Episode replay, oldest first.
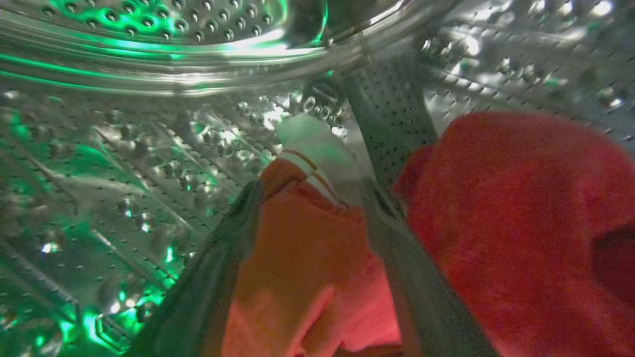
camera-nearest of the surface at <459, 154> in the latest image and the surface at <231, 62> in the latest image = The surface at <459, 154> in the latest image
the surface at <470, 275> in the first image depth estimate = 11.1 centimetres
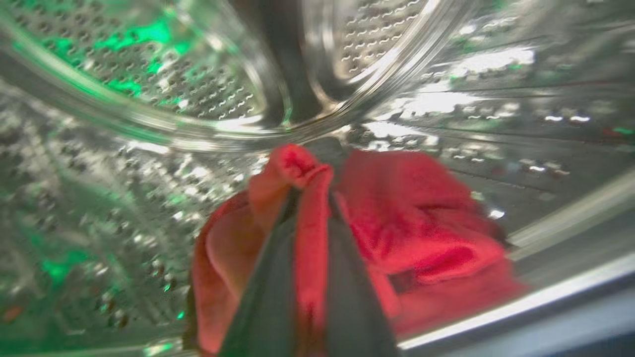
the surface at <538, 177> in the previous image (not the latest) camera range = 10.7 centimetres
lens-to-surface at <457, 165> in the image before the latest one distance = 13.3 centimetres
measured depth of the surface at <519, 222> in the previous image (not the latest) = 10.7 centimetres
